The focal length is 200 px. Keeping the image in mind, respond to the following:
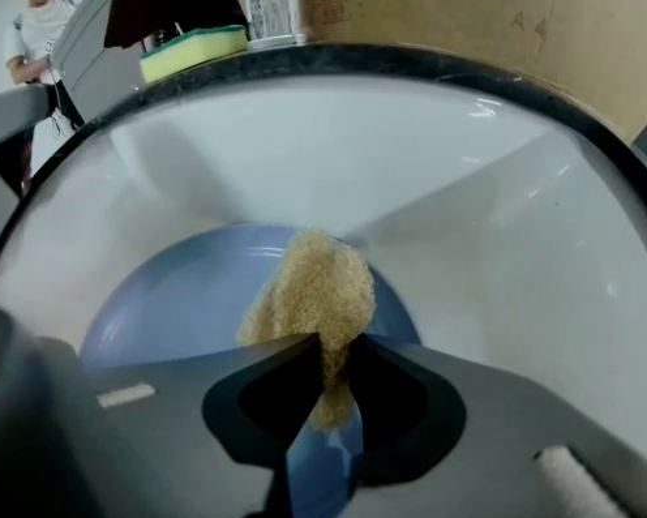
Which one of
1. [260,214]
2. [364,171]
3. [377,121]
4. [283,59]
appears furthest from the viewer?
[260,214]

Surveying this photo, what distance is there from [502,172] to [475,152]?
0.025 meters

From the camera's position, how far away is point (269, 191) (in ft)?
0.502

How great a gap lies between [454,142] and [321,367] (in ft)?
0.491

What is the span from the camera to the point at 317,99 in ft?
0.294

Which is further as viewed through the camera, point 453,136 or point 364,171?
point 364,171

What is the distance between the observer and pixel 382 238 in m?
0.161

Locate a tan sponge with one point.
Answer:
(309, 277)

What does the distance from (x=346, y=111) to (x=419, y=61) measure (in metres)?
0.046

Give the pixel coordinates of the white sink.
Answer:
(532, 232)

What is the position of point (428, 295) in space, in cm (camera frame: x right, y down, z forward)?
(8.1, 3.0, 14.1)

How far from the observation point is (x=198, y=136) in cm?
12.6

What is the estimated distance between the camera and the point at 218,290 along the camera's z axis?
0.554 ft

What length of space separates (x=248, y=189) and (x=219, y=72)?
0.300 feet

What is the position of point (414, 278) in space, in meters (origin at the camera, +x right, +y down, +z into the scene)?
(0.073, 0.017, 0.150)

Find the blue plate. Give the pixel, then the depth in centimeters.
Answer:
(159, 296), 15.5 centimeters

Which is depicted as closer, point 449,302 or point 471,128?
point 471,128

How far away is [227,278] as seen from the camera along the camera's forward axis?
6.82 inches

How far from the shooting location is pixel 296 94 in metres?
0.089

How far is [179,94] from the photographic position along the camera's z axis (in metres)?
0.093
